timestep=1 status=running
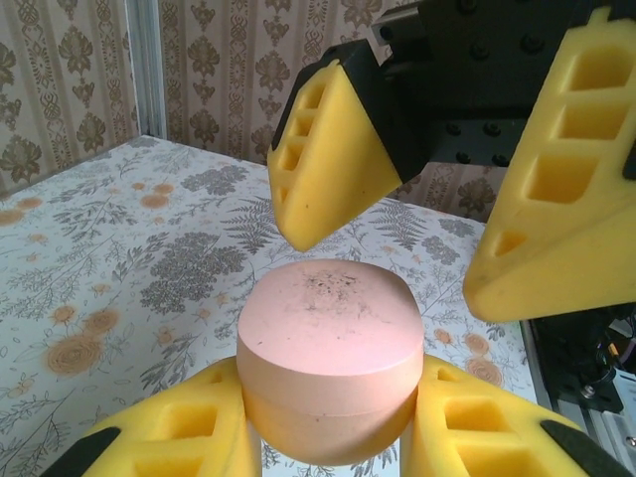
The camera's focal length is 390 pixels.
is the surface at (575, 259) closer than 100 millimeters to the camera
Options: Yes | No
Yes
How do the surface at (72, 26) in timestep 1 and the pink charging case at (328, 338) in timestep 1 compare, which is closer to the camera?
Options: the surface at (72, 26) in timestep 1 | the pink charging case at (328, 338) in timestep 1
the pink charging case at (328, 338) in timestep 1
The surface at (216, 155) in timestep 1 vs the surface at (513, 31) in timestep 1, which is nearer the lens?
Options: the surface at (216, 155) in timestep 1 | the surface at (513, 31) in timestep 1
the surface at (513, 31) in timestep 1
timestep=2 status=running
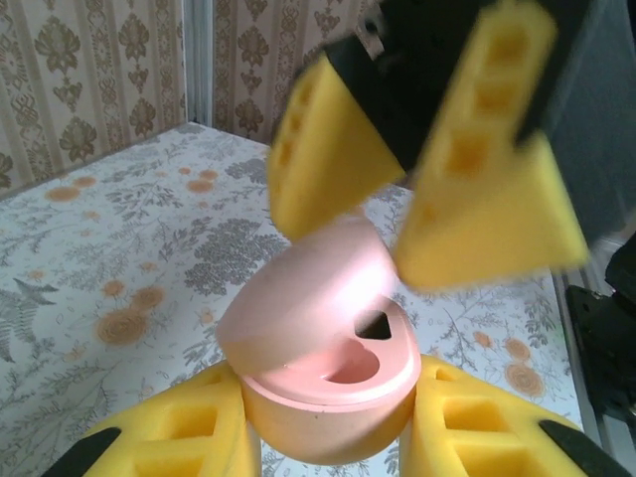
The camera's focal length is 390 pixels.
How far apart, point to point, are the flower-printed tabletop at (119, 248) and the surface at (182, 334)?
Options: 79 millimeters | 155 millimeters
155 millimeters
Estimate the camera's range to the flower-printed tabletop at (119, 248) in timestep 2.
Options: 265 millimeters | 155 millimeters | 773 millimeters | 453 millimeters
453 millimeters
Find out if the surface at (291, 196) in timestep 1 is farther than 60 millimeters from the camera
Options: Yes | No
Yes
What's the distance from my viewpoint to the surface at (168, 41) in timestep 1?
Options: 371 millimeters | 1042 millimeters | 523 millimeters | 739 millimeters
739 millimeters
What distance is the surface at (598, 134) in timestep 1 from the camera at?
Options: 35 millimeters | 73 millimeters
73 millimeters
